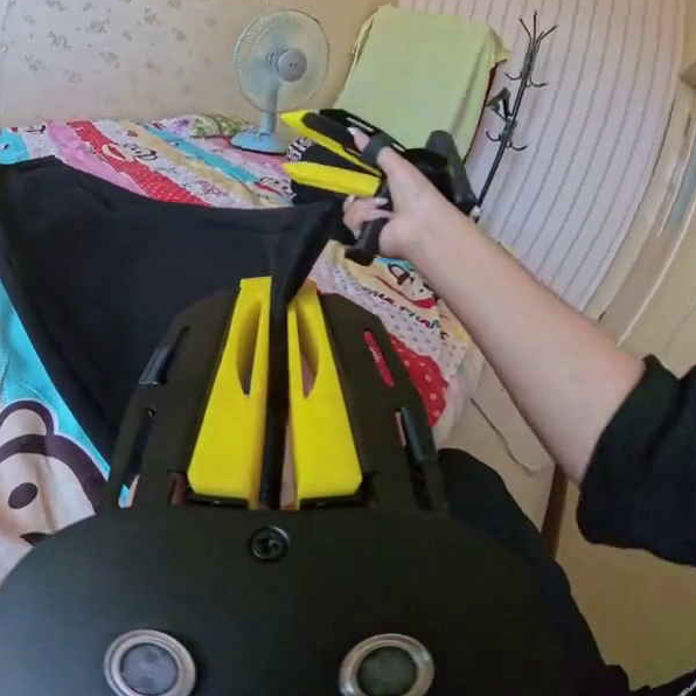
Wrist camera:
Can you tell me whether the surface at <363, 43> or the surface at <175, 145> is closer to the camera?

The surface at <175, 145>.

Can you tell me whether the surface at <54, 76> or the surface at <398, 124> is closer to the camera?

The surface at <54, 76>.

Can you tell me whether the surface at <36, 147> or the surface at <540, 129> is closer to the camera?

The surface at <36, 147>.

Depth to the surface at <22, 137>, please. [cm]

Around 71.5 centimeters.

